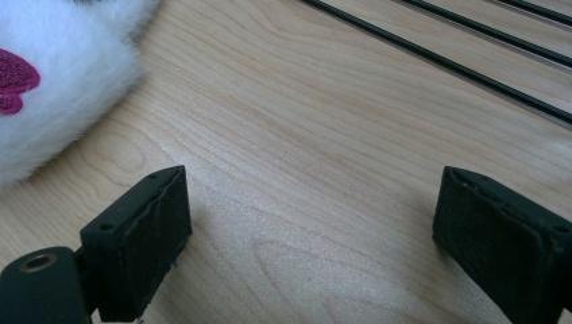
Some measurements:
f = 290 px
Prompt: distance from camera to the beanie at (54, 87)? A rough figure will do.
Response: 11 cm

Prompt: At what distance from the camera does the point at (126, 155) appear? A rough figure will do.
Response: 12 cm

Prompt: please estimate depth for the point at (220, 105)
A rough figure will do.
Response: 13 cm

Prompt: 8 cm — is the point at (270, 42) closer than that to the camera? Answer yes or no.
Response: no

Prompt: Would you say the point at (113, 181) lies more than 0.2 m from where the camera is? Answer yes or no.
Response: no

